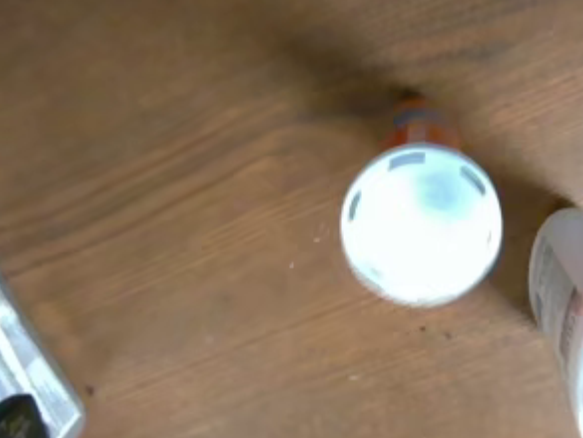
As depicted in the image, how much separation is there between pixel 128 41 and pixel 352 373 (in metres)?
0.179

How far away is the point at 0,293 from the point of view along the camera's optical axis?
0.311 metres

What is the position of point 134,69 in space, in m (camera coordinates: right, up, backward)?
(-0.066, 0.064, -0.283)

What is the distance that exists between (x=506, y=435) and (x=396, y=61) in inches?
7.11

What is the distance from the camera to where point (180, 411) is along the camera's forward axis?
1.074ft

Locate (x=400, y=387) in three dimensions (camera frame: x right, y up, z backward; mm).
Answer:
(52, -78, -303)

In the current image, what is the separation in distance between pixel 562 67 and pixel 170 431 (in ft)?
0.820

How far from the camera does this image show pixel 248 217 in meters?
0.292

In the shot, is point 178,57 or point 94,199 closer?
point 178,57

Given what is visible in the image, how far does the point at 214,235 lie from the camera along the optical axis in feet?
0.976

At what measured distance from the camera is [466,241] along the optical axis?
13.4cm

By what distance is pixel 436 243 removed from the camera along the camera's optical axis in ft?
0.444

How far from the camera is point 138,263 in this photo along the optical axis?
0.308 m

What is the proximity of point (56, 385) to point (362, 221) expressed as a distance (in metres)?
0.235

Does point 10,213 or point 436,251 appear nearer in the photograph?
point 436,251

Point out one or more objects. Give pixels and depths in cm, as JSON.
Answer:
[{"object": "orange tube", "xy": [420, 223], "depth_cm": 13.5}]

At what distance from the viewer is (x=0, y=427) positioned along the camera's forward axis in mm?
87

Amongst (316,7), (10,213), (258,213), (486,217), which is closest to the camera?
(486,217)
